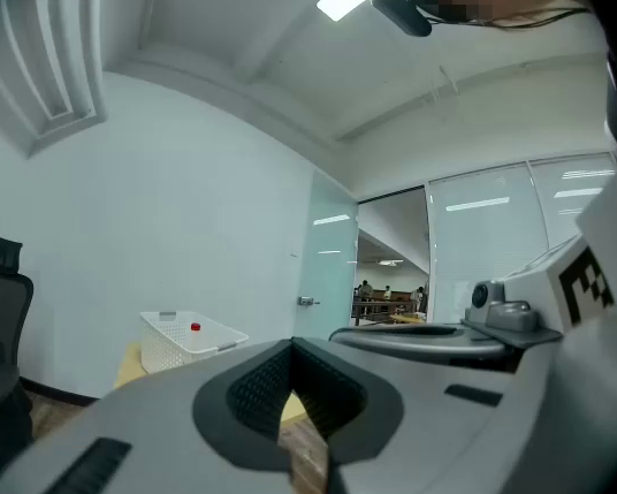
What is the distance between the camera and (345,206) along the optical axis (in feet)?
7.098

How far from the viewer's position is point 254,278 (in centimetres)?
133.4

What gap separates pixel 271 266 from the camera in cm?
144.4

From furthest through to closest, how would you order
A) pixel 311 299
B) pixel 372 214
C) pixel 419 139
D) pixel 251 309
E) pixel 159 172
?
1. pixel 372 214
2. pixel 419 139
3. pixel 311 299
4. pixel 251 309
5. pixel 159 172

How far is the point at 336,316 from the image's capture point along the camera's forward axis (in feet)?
6.198

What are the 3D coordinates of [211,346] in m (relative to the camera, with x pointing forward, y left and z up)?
(0.577, 0.386, -0.402)

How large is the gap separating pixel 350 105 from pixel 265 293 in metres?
2.573

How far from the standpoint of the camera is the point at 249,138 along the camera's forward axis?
1.360 metres

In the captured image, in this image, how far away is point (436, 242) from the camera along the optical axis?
1.556 m

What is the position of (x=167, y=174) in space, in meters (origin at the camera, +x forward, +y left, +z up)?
(0.912, 0.939, 0.505)

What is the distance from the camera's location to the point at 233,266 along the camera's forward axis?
121.7 cm

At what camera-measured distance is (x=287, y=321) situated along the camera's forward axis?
4.980ft

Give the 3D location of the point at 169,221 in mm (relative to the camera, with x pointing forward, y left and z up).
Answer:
(925, 896, 173)

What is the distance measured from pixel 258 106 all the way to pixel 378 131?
169.8 cm

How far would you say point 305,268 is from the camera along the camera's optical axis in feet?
5.446

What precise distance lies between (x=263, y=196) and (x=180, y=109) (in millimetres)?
998

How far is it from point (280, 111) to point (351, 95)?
95.9 centimetres

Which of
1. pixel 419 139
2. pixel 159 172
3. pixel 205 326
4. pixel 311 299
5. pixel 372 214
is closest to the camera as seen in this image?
pixel 205 326

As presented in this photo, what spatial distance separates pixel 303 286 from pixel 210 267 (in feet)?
2.807

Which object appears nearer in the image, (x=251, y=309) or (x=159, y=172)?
(x=159, y=172)

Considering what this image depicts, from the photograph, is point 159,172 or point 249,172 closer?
point 159,172

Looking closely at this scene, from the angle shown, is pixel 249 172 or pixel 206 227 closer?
pixel 206 227

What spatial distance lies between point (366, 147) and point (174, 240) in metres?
2.662
